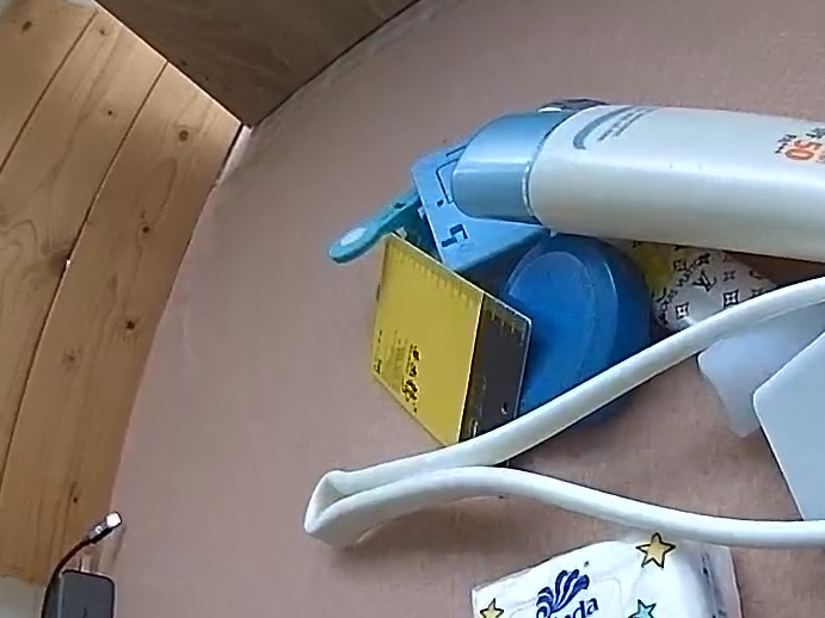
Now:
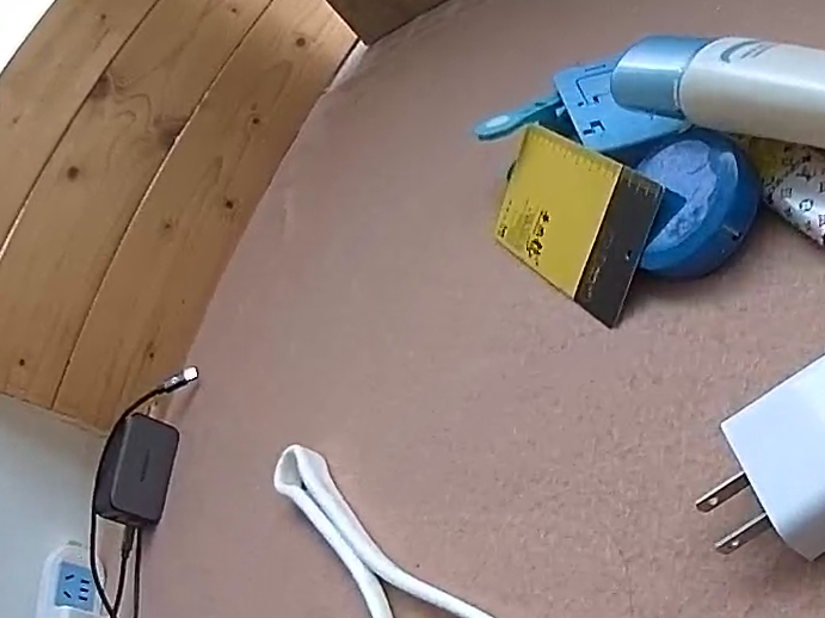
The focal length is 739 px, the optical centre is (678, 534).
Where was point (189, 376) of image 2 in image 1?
[113, 523]
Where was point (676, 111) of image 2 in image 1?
[531, 218]
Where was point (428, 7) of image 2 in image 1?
[305, 82]
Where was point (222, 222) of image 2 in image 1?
[126, 346]
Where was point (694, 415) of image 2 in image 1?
hidden
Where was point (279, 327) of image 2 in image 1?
[187, 471]
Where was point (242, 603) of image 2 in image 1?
out of view
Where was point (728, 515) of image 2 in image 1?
out of view
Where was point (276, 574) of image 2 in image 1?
out of view
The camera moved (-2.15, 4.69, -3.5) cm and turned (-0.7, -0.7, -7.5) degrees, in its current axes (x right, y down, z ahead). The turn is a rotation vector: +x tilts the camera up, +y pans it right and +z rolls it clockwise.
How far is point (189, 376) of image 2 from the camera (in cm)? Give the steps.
Match in image 1: (113, 523)
Lens distortion: too large to triangulate
Depth ≈ 40.1 cm
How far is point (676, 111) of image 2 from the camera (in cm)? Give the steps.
Match in image 1: (531, 218)
Lens distortion: too large to triangulate
Depth ≈ 19.6 cm
